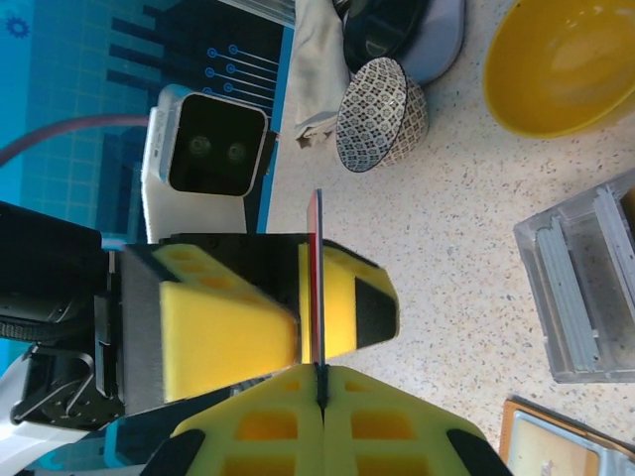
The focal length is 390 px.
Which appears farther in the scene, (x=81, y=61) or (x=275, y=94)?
(x=275, y=94)

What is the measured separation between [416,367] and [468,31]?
33.2 centimetres

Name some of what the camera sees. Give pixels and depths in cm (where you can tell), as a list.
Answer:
- card [317,278]: 9.5 cm
- small patterned bowl [380,114]: 44.2 cm
- yellow bowl [571,63]: 26.3 cm
- tray [586,288]

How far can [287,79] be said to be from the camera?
2.576 feet

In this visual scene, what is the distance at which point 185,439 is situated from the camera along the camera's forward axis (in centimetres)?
6.0

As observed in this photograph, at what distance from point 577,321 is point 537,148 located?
0.148 m

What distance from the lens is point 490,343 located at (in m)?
0.322

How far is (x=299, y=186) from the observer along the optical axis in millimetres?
654

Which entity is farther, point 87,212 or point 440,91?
point 87,212

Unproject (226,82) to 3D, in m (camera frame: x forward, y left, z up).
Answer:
(0.761, 0.181, 0.313)

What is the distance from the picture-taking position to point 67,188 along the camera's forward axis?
67.1 centimetres

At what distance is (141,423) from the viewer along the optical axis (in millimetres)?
763

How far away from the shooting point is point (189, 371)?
0.351 ft

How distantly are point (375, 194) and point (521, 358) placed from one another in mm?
244

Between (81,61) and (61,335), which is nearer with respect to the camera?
(61,335)

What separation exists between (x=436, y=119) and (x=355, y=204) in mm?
153

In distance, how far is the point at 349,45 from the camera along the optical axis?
50.2 cm

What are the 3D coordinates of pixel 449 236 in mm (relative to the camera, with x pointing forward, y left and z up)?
(369, -125, 5)
